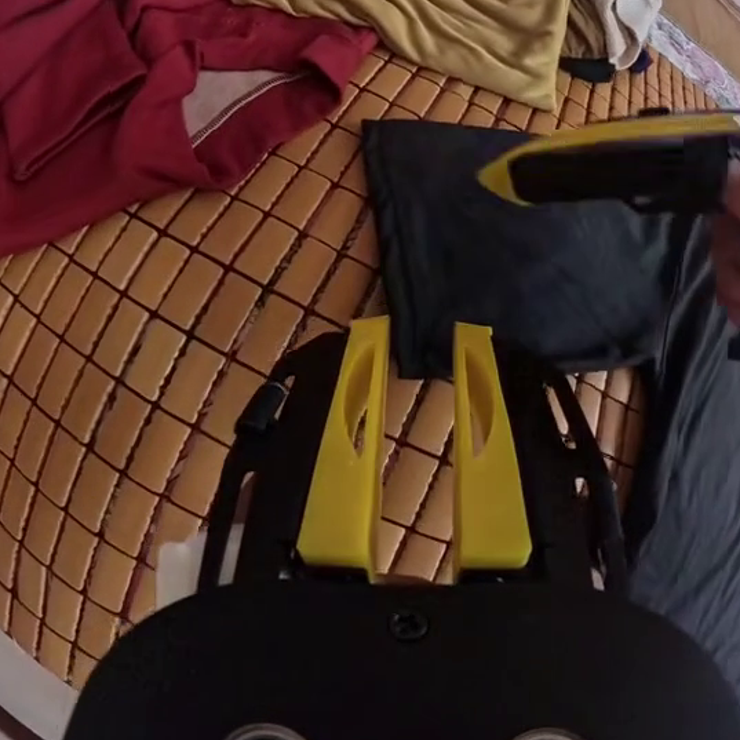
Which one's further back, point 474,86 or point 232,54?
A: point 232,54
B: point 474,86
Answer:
B
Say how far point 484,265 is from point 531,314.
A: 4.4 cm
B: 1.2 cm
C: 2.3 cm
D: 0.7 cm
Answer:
A
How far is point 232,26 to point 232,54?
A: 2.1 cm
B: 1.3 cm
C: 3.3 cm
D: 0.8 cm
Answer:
C
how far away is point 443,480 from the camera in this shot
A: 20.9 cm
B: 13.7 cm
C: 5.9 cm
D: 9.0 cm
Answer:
A
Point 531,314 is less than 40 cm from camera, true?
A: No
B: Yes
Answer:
B
